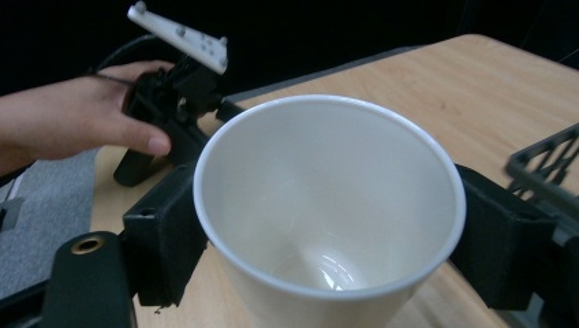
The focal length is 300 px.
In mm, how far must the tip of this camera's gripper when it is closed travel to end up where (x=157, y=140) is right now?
163

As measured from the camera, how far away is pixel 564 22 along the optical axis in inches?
40.90

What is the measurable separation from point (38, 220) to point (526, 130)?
1465 millimetres

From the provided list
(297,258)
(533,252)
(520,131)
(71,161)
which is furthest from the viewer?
(71,161)

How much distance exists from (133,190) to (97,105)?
0.102m

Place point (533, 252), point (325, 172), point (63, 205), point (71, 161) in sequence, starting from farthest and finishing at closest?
point (71, 161) → point (63, 205) → point (325, 172) → point (533, 252)

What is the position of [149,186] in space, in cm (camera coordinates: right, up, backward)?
(-14.1, -2.3, -30.0)

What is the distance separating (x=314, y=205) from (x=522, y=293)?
7.6 centimetres

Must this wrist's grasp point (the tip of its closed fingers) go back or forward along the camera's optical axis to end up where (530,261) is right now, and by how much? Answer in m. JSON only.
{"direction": "back", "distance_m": 0.047}

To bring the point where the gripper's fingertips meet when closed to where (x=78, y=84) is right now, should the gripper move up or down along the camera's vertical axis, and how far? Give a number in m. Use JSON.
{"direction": "up", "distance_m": 0.068}

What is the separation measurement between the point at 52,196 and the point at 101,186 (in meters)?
1.192

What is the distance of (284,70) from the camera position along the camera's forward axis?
1102mm

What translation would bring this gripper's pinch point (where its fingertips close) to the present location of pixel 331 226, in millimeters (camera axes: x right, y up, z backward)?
(10, -22, -22)

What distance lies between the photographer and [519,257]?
65 millimetres

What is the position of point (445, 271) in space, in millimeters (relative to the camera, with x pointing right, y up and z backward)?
(113, -78, -213)

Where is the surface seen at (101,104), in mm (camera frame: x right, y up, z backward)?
(-145, 46, -228)

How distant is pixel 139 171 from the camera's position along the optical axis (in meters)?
0.290

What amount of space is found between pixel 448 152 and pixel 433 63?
0.198 metres

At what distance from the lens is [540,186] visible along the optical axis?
0.449 ft

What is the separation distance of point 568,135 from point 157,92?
0.267 m

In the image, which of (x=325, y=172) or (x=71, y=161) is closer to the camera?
(x=325, y=172)

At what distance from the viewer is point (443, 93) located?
1.239 ft

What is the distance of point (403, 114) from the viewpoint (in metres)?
0.353

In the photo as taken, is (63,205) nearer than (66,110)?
No

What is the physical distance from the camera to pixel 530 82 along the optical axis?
381 mm

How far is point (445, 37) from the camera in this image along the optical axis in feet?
4.257

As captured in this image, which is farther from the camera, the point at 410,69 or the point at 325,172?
the point at 410,69
